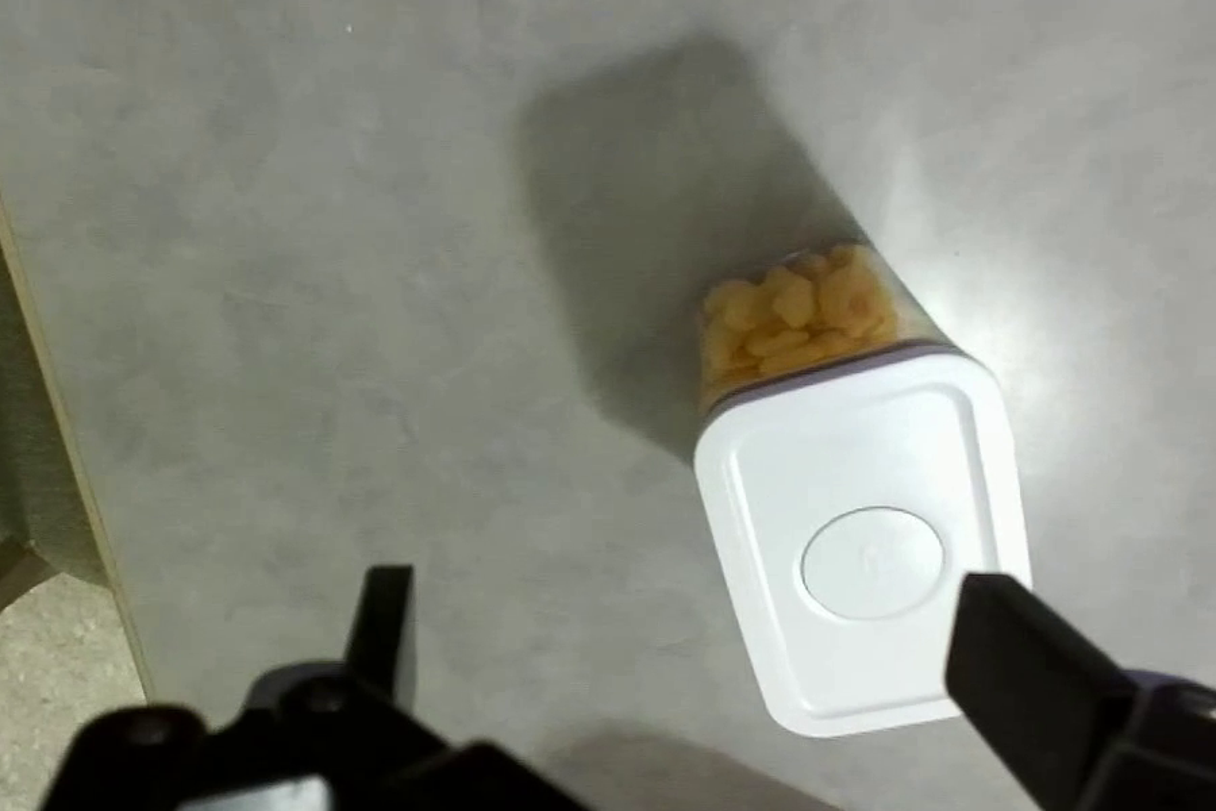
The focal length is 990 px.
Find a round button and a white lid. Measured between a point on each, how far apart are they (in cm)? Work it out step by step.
Round button: pixel (874, 552), depth ~ 36.9 cm
White lid: pixel (857, 457), depth ~ 35.0 cm
Gap across the image ~ 3.7 cm
Depth gap = 36.9 - 35.0 = 1.9 cm
Distance = sqrt(gap across the image**2 + depth gap**2) = sqrt(3.7**2 + 1.9**2) = 4.2 cm
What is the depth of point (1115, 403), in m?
0.50
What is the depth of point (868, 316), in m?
0.42
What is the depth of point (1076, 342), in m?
0.49
